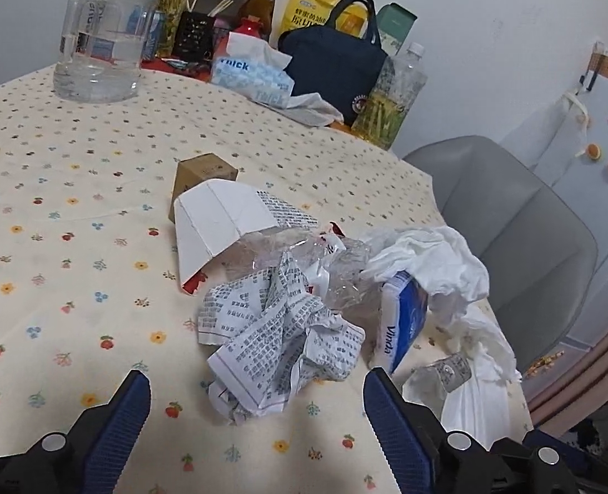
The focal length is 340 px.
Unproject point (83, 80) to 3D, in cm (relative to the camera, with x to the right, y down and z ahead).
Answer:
(-25.1, -21.1, 31.2)

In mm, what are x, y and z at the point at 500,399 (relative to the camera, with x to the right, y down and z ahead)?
(164, 115, 223)

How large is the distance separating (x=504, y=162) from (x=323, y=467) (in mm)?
724

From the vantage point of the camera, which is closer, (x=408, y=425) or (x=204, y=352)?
(x=408, y=425)

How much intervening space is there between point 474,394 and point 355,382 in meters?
0.106

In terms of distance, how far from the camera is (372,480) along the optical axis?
139 mm

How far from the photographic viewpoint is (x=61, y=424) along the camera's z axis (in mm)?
97

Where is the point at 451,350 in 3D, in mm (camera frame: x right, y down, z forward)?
(122, 80, 251)

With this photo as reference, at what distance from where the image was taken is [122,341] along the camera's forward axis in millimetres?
141

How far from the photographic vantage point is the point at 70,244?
0.168m

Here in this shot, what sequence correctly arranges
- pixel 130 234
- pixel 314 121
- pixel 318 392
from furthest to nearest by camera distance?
pixel 314 121 > pixel 130 234 > pixel 318 392

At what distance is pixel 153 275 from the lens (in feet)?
0.591

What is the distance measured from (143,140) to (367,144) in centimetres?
39.4

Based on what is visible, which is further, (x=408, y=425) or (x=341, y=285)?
(x=341, y=285)

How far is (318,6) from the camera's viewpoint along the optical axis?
67.7 centimetres

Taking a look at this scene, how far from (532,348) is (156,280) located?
57.4 cm

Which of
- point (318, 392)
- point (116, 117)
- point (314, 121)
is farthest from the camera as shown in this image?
point (314, 121)

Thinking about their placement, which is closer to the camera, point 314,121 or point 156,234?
point 156,234

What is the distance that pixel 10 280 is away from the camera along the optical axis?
5.13 inches

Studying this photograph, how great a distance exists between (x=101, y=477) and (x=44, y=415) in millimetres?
74

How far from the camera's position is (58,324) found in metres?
0.129

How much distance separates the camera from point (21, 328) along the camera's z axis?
11.7cm

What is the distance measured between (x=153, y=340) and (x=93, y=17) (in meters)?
0.379
